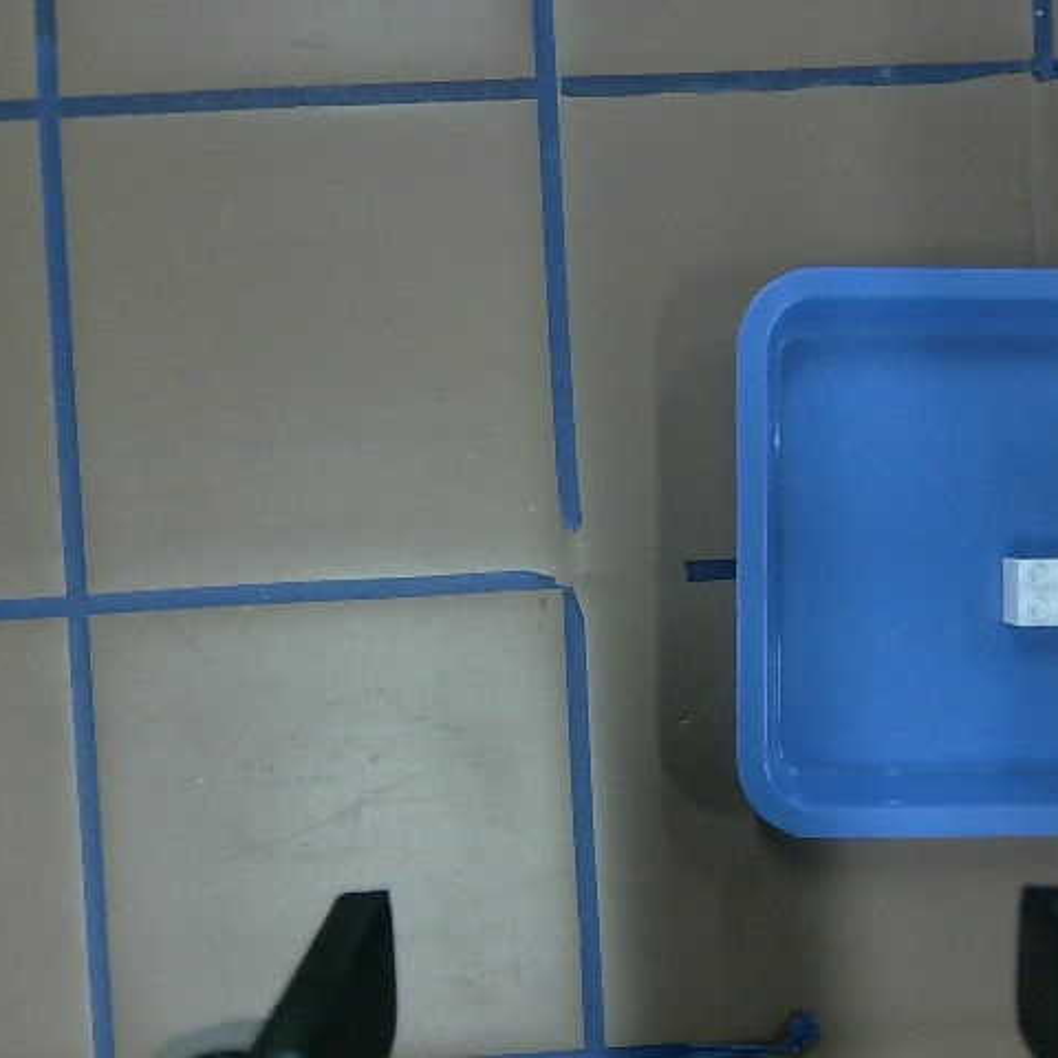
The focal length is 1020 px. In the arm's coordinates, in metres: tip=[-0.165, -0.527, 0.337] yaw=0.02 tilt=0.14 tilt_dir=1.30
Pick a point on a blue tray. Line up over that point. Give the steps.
Blue tray: at (942, 424)
Going straight down, the gripper lands at: (634, 667)
Gap right in the picture ≈ 0.154 m
Gap up in the picture ≈ 0.118 m
Picture right, in the arm's axes = (cos(yaw), sin(yaw)) = (cos(0.02), sin(0.02)) = (1.000, 0.020)
Picture up, in the arm's axes = (-sin(yaw), cos(yaw)) = (-0.020, 1.000)
Move = gap right × picture right + gap up × picture up = 0.154 × (1.000, 0.020) + 0.118 × (-0.020, 1.000) = (0.152, 0.121) m
Target = tip + move = (-0.165, -0.527) + (0.152, 0.121) = (-0.013, -0.406) m
Length of the move = √(0.152² + 0.121²) = 0.194 m
Lined up already (within 0.02 m)? 0.194 ≥ 0.02, so no
